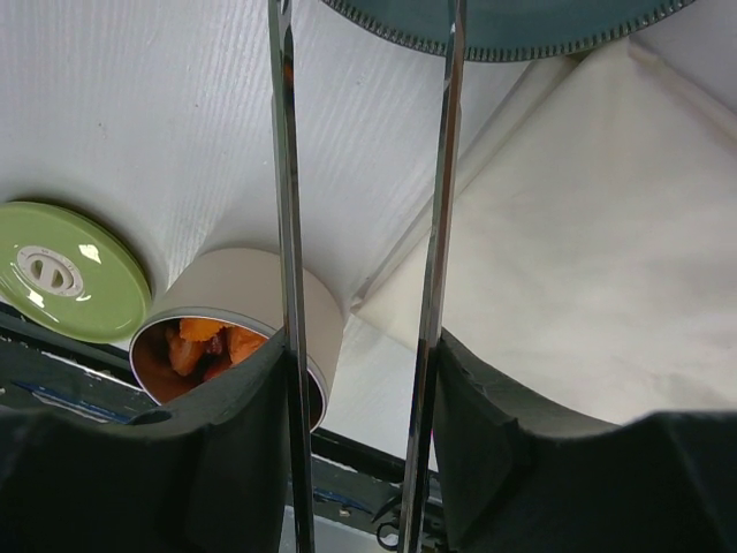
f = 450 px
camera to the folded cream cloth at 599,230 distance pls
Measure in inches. 8.4 inches
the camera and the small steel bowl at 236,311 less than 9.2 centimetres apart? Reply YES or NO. NO
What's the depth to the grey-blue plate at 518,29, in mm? 165 millimetres
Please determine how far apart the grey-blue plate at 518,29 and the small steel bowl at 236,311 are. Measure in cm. 17.2 centimetres
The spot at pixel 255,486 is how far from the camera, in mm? 79 millimetres
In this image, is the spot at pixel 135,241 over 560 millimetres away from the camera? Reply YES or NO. NO
